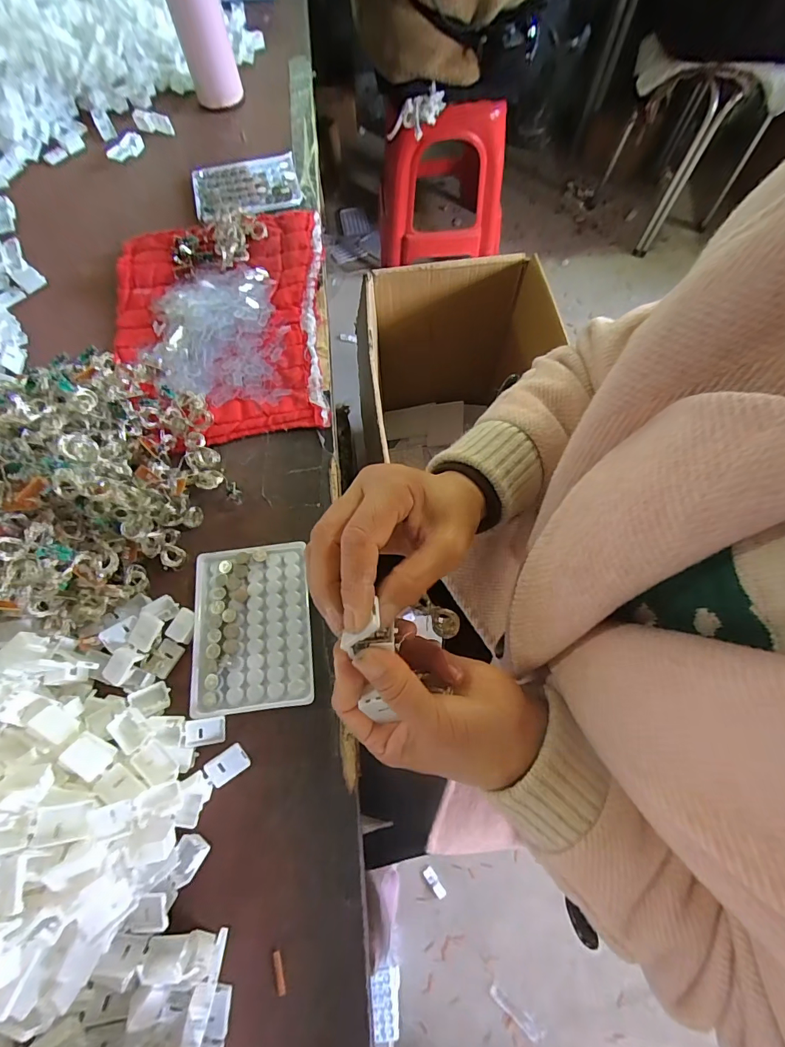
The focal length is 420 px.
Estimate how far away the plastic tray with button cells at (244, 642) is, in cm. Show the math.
Endpoints: (249, 547), (249, 713)
Real size ≈ 13.5 cm
Apparent size = 713 - 547 = 166 px
Distance = focal length × real size / apparent size = 420 × 13.5 / 166 = 34.2 cm
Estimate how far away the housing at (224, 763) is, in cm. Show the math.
Endpoints: (207, 780), (245, 753)
Real size ≈ 3.4 cm
Apparent size = √((245 - 207)² + (780 - 753)²) = 47 px
Distance = focal length × real size / apparent size = 420 × 3.4 / 47 = 30.4 cm
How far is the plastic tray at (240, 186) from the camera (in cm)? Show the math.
Endpoints: (194, 199), (298, 179)
Real size ≈ 13.5 cm
Apparent size = √((298 - 194)² + (199 - 179)²) = 106 px
Distance = focal length × real size / apparent size = 420 × 13.5 / 106 = 53.5 cm
